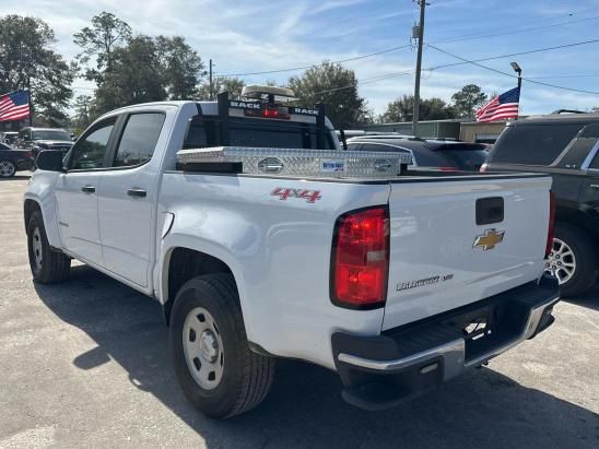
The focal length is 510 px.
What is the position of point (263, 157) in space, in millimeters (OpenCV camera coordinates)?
(-211, -398, 3059)

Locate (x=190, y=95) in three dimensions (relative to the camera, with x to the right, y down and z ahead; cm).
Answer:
(-1343, -1595, 6368)

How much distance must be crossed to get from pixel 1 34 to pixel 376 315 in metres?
73.6

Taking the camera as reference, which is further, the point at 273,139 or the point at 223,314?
the point at 273,139

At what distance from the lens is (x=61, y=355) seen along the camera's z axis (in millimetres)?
3937

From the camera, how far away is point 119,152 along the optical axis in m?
4.22

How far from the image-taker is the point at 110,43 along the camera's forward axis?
238ft

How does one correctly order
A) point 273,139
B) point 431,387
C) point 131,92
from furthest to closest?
1. point 131,92
2. point 273,139
3. point 431,387

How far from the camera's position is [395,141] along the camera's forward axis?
828 centimetres

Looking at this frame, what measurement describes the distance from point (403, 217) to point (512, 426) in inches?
64.8

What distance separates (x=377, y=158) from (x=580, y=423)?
7.06 ft

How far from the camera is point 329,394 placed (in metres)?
3.37

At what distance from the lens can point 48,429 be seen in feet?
9.71

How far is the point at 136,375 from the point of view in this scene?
3644 mm

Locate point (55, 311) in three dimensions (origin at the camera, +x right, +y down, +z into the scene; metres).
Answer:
(-2.31, 0.83, 4.91)

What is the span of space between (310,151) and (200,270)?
117cm

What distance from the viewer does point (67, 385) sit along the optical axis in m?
3.48

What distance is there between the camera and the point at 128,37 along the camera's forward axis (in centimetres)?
7149

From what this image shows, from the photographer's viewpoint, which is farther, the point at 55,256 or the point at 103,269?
the point at 55,256

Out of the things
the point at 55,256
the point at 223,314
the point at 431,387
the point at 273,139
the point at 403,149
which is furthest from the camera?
the point at 403,149

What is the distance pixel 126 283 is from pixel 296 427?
188cm

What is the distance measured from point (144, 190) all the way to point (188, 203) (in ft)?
2.02

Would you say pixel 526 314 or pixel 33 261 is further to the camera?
pixel 33 261
